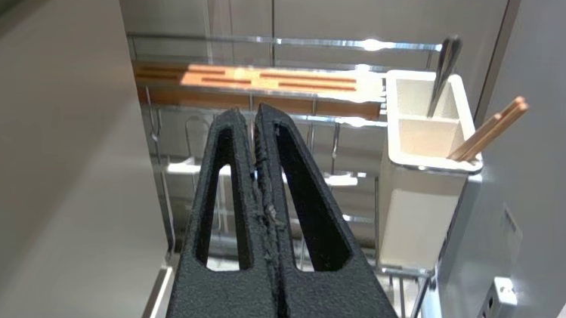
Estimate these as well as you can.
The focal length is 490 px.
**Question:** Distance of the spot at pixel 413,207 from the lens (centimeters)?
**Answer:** about 52.4 cm

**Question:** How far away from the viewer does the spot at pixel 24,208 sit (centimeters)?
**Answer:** about 27.0 cm

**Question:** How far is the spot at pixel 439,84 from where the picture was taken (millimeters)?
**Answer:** about 583 mm

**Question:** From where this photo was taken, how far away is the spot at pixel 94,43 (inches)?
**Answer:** about 13.4 in

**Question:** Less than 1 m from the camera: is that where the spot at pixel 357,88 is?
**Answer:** yes

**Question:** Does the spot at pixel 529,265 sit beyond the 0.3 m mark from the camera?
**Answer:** yes

